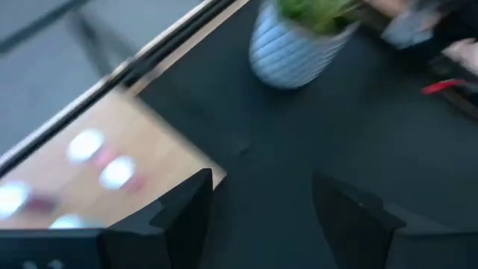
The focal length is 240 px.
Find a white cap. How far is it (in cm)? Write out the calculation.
Pixel: (118, 171)
Endpoints: (109, 163), (126, 181)
Size in pixels = √((126 − 109)² + (181 − 163)²) = 25 px
Actual size ≈ 3.1 cm
Depth = focal length × actual size ÷ size in pixels = 240 × 3.1 ÷ 25 = 29.8 cm
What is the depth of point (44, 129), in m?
0.332
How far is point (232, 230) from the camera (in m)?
0.340
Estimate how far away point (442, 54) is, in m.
0.492
